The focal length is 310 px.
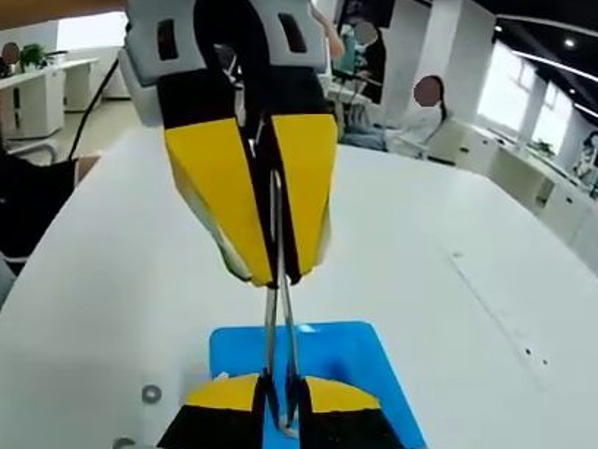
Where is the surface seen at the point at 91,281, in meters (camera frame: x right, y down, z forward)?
(-0.210, 0.056, 0.259)

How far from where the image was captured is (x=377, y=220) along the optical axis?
0.494 metres

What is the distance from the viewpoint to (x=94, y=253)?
11.53 inches

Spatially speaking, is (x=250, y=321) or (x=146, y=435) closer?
(x=146, y=435)

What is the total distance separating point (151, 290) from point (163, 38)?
245mm

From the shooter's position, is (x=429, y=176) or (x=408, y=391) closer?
(x=408, y=391)

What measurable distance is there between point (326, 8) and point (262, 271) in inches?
177.26

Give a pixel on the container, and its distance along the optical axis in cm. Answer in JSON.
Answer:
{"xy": [326, 348], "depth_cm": 23.1}

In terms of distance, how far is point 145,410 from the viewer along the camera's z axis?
0.173 meters

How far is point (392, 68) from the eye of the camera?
390.4 centimetres

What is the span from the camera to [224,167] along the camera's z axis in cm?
8.0

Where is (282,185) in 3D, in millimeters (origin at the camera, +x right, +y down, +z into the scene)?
(-5, -11, 87)

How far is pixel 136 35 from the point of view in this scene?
8.5cm

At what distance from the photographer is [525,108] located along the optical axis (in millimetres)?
3999

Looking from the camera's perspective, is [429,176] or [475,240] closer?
[475,240]

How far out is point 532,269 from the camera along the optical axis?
479mm

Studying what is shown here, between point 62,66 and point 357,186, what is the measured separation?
353.8 cm

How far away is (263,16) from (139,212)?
0.346m
